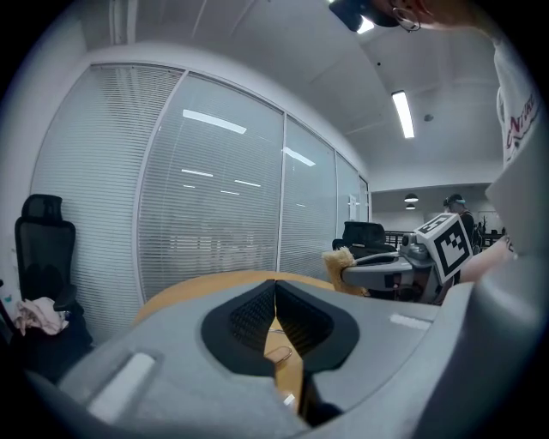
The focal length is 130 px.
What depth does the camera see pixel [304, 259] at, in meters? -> 1.435 m
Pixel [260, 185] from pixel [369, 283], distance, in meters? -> 1.068 m
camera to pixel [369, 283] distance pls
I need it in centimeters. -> 13.8 cm
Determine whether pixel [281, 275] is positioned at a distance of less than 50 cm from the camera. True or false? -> False
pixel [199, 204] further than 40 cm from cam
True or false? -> True
